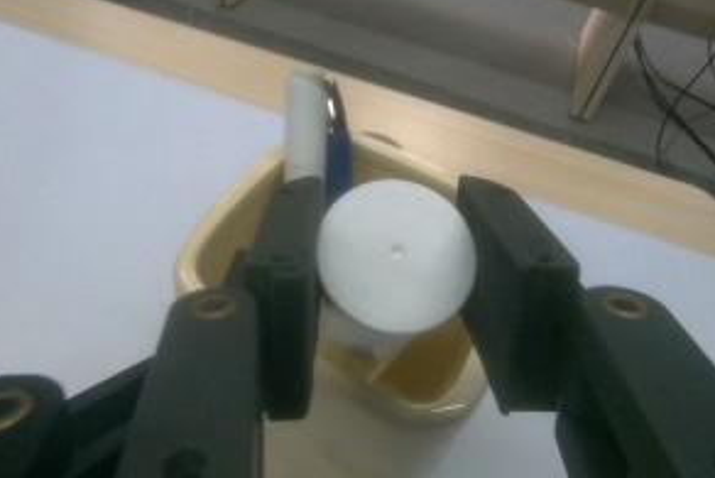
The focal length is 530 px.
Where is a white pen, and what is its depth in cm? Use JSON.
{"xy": [307, 121], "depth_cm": 14.6}
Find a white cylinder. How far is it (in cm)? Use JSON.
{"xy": [395, 246], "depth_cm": 9.0}
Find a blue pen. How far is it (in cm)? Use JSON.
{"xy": [341, 153], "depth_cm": 16.0}
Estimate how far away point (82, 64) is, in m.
0.37
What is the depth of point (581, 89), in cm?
157.0
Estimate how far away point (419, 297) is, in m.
0.09
